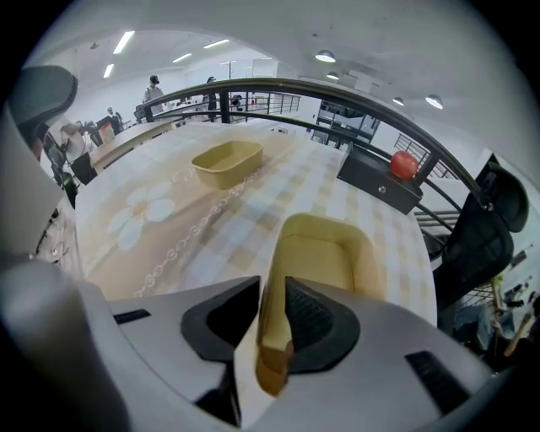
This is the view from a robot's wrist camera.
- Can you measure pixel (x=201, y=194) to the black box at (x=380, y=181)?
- About 42.8 cm.
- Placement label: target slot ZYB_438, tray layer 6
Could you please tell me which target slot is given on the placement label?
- The target slot given is ZYB_438.
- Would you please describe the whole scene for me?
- A gripper is reaching over a table covered with a pale checked cloth that has a flower pattern on it. Yellow containers and a dark box with a red round object on top are on the table. Behind a black railing there is a bright indoor space with ceiling lights, desks and people.
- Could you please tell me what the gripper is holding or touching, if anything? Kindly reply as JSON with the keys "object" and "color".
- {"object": "open container", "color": "yellow"}
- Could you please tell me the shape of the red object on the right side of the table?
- It is roughly round, like a ball or an apple.
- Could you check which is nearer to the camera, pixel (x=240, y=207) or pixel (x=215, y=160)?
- Pixel (x=240, y=207).
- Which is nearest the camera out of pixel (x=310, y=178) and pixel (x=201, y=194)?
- Pixel (x=201, y=194).
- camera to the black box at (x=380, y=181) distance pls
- About 26.8 cm.
